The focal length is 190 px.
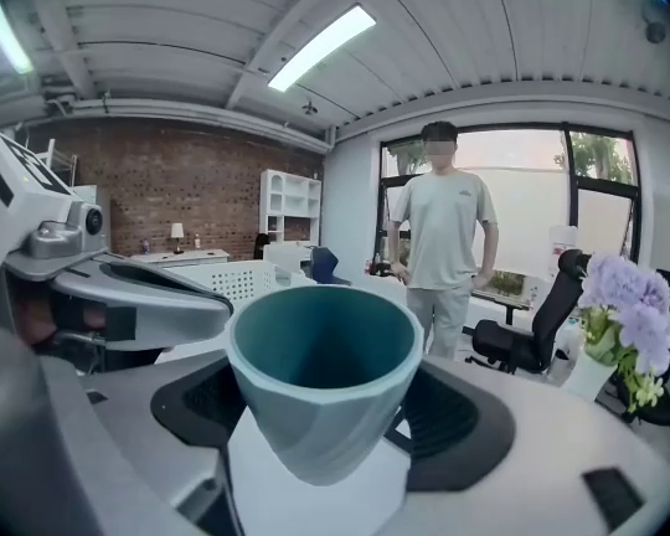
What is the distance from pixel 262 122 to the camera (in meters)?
2.044

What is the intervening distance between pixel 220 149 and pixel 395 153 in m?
2.654

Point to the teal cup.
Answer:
(321, 369)

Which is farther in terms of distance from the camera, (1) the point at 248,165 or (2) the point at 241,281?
(1) the point at 248,165

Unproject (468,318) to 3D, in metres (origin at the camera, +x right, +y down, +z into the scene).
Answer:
(1.592, 0.609, 1.951)

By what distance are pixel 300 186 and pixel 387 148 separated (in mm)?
1577

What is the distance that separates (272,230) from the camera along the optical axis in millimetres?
2827

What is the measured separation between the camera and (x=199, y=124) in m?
1.801

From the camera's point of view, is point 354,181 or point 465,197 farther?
point 354,181

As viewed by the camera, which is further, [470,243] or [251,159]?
[251,159]

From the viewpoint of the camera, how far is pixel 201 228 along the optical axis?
2213 mm

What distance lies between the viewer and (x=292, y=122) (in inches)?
102.77

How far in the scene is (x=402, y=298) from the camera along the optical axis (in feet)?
8.347

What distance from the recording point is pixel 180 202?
1.942 meters

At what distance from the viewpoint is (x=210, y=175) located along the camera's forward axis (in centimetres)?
211.8

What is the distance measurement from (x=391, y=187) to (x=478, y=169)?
4.292ft

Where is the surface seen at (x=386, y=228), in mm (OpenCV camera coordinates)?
(856, -645, 3017)

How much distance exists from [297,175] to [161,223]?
2232 mm
